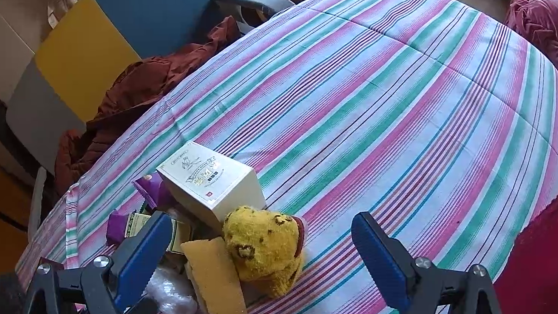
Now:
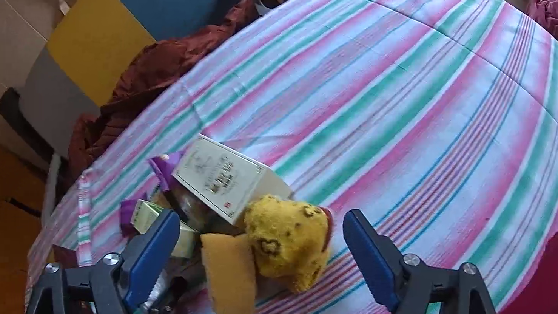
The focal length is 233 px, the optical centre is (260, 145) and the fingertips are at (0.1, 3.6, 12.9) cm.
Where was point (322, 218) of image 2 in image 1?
[293, 225]
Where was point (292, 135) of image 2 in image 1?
[268, 151]
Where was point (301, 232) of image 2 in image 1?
[273, 238]
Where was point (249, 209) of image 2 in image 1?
[227, 219]
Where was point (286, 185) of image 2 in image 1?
[262, 196]
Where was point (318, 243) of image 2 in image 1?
[290, 249]
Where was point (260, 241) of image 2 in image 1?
[237, 247]
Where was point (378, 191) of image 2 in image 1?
[350, 200]
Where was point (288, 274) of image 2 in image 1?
[264, 279]
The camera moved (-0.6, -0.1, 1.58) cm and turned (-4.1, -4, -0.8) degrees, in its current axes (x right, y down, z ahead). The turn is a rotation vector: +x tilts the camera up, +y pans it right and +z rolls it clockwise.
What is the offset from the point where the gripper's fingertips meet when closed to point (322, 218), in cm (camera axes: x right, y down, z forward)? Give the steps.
Match in image 1: (293, 225)
Lens distortion: too large to triangulate
Estimated depth ≈ 13.6 cm
Right of the camera ≈ 3.9 cm
Down from the camera ≈ 4.5 cm
Offset = (right, down, depth) − fingertips = (3.9, 4.5, 13.6) − (0.1, 3.6, 12.9) = (3.8, 0.9, 0.7) cm
Between the fingers? maybe
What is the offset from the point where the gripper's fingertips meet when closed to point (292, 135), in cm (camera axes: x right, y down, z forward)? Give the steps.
Match in image 1: (268, 151)
Lens distortion: small
With the camera's turn undone = (268, 151) rotated by (4.1, 4, 0.8) degrees = (284, 135)
Disparity in x = 284 − 292 = -8 px, too small to triangulate
Estimated depth ≈ 23.9 cm
Right of the camera = (x − centre x) × depth / focal length = (292 − 260) × 23.9 / 233 = 3.3 cm
Down from the camera = (y − centre y) × depth / focal length = (135 − 145) × 23.9 / 233 = -1.0 cm
Offset = (right, down, depth) − fingertips = (3.3, -1.0, 23.9) − (0.1, 3.6, 12.9) = (3.2, -4.6, 11.0) cm
Between the fingers? no
